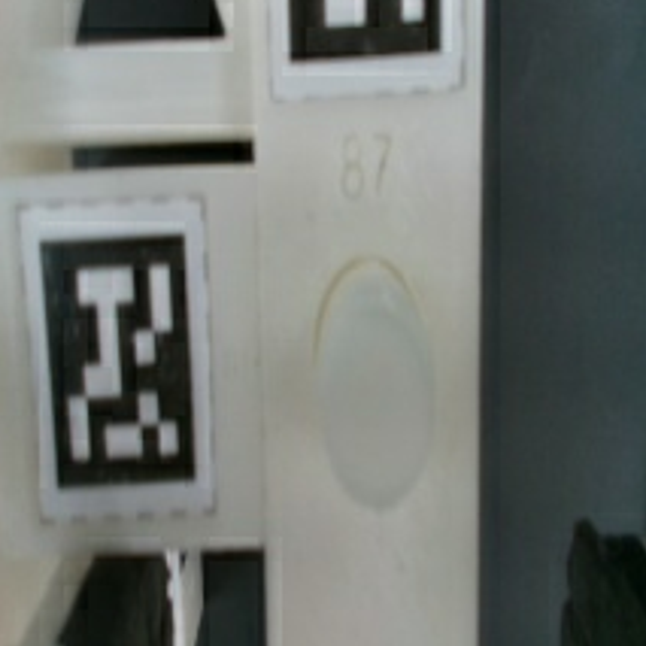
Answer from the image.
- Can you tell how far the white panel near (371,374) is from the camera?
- approximately 6.8 cm
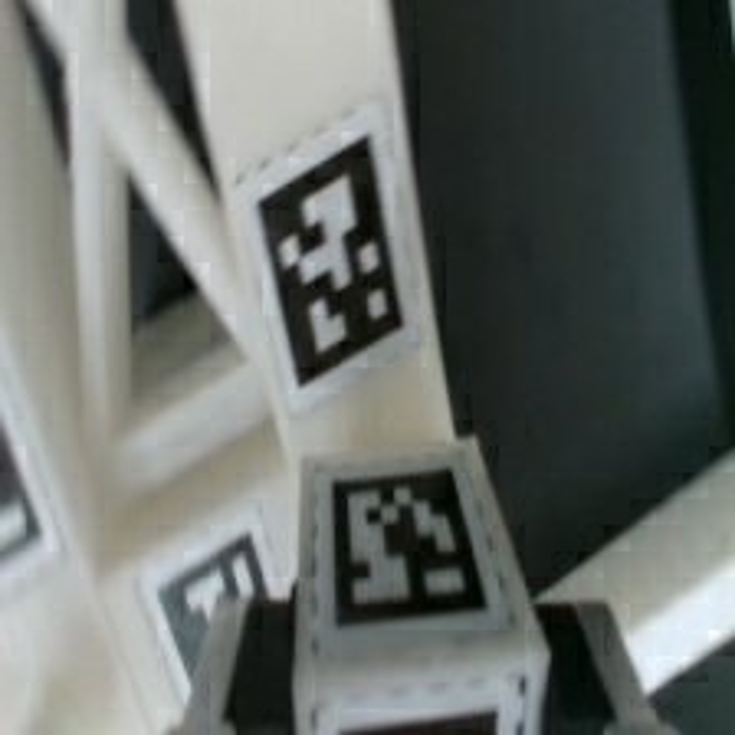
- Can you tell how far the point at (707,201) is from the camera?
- approximately 19.2 cm
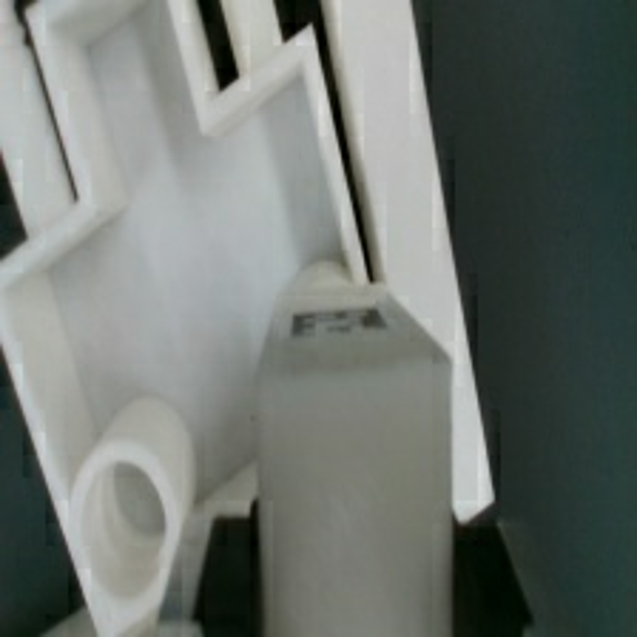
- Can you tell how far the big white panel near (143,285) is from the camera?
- approximately 15.6 cm
